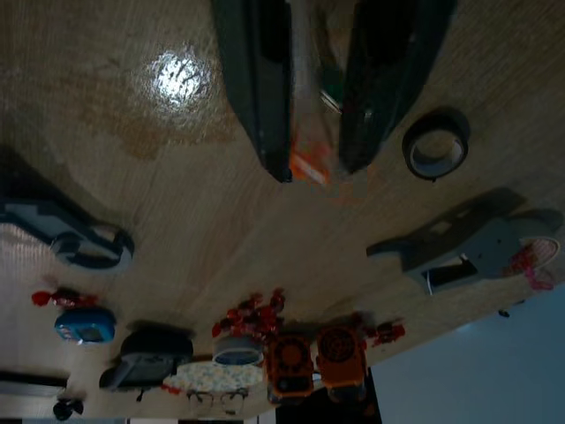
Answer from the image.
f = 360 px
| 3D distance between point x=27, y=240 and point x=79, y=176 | 91 mm |
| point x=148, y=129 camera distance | 219 mm |
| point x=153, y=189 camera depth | 258 mm |
